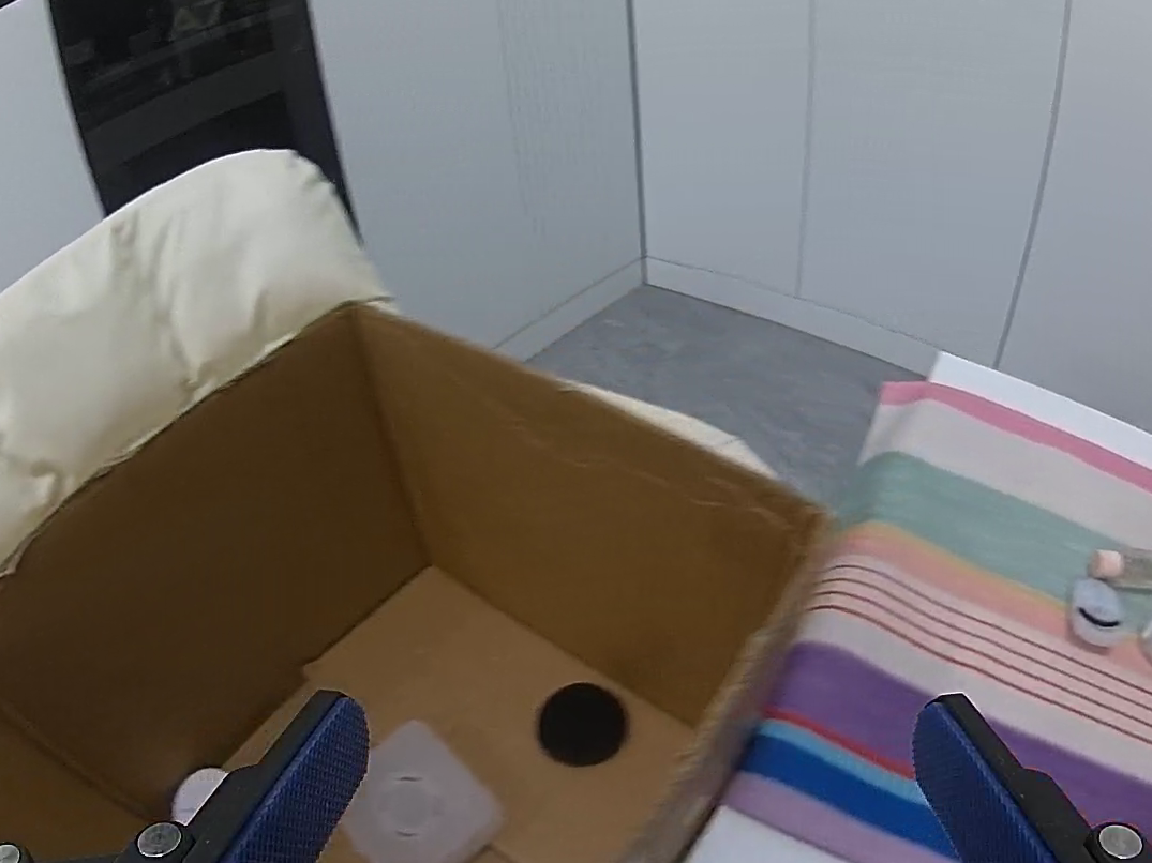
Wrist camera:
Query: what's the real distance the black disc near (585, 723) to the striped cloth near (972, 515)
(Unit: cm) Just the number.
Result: 30.2
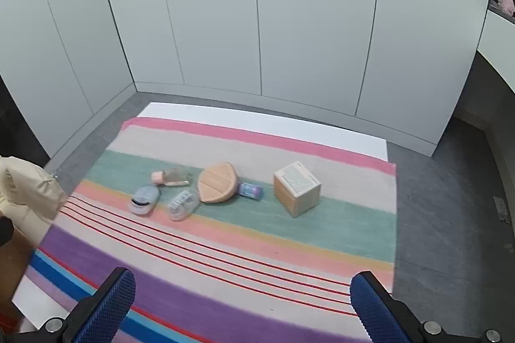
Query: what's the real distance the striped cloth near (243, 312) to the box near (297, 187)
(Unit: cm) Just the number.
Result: 16.9
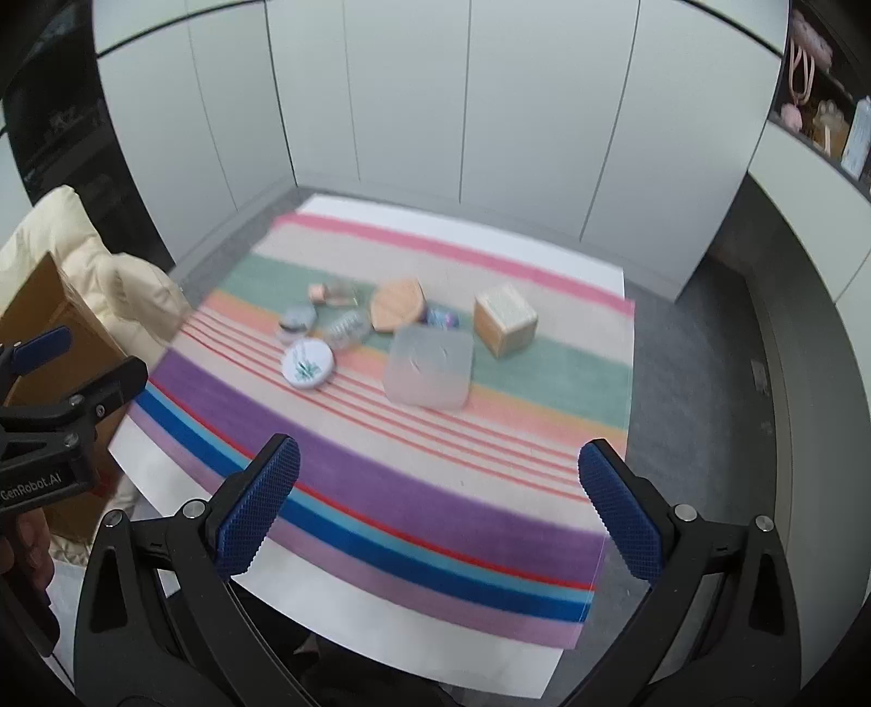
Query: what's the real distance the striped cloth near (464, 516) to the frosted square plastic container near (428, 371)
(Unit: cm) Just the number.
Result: 13.4
